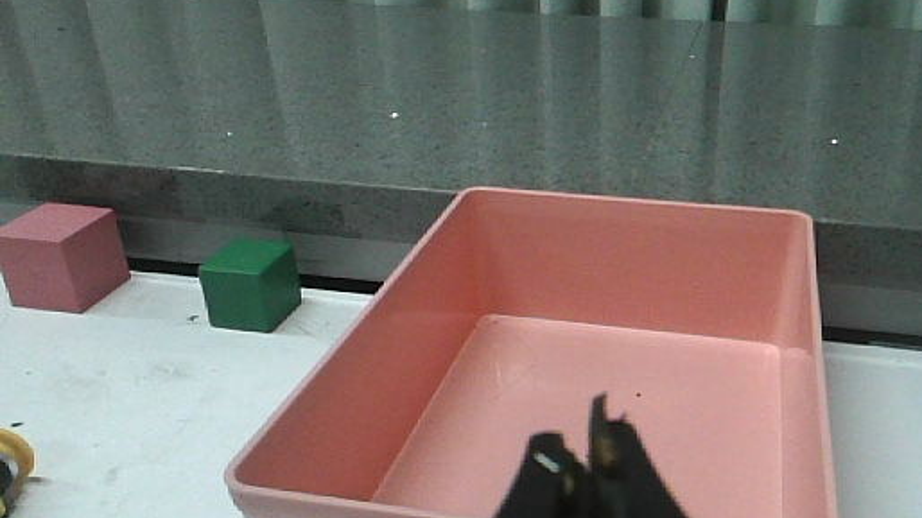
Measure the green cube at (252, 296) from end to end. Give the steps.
Physical span ≈ 7.1 cm
Edge pixels: (241, 239), (259, 330)
Span in pixels = √((259 - 241)² + (330 - 239)²) = 93 px
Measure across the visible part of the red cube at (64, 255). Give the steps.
Physical span ≈ 8.3 cm
Edge pixels: (64, 205), (64, 310)
Span in pixels = 310 - 205 = 105 px
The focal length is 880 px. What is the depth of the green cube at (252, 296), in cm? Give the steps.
Distance = focal length × physical span / span in pixels = 880 × 7.1 / 93 = 67.2 cm
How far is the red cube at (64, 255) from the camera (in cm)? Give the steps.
Distance = focal length × physical span / span in pixels = 880 × 8.3 / 105 = 69.6 cm
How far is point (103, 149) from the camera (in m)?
0.712
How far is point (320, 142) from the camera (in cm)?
72.5
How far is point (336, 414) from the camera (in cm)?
43.6
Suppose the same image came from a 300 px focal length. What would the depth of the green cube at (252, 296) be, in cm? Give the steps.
Distance = focal length × physical span / span in pixels = 300 × 7.1 / 93 = 22.9 cm
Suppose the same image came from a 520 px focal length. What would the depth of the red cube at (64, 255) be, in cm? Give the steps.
Distance = focal length × physical span / span in pixels = 520 × 8.3 / 105 = 41.1 cm
